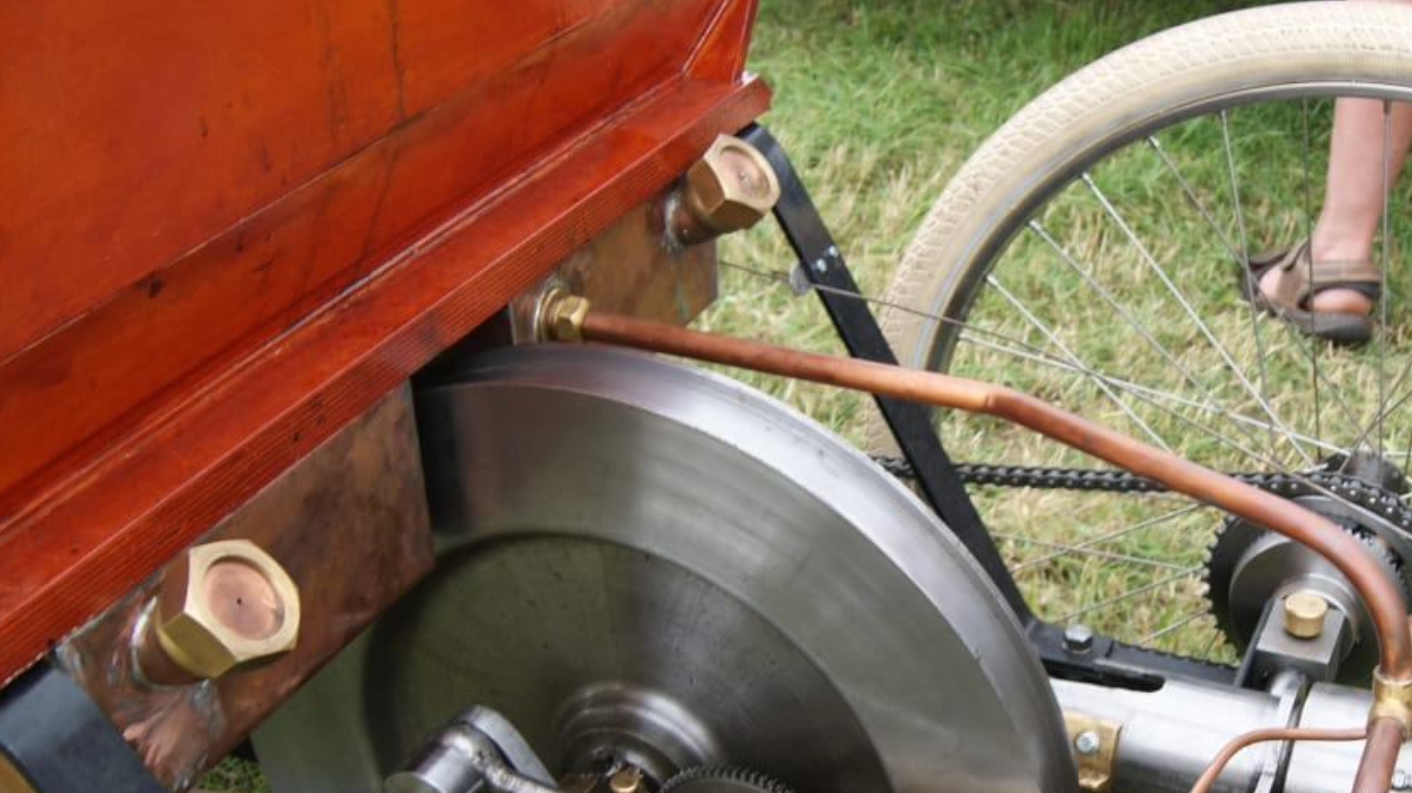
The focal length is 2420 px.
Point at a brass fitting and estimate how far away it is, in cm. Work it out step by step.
Pixel: (216, 613)
Endpoints: (135, 661), (288, 576)
Size in pixels = sqrt((288 - 135)^2 + (661 - 576)^2) = 175 px
True size: about 7.8 cm
Distance from the camera = focal length * true size / size in pixels = 2420 * 7.8 / 175 = 107.9 cm
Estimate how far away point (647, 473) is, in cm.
122.9
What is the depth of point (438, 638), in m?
1.34
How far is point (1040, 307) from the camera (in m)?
2.41
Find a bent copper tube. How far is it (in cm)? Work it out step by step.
Pixel: (1154, 465)
Endpoints: (594, 312), (1406, 727)
Size in pixels = sqrt((1406 - 594)^2 + (727 - 312)^2) = 912 px
True size: about 45.9 cm
Distance from the camera = focal length * true size / size in pixels = 2420 * 45.9 / 912 = 121.8 cm
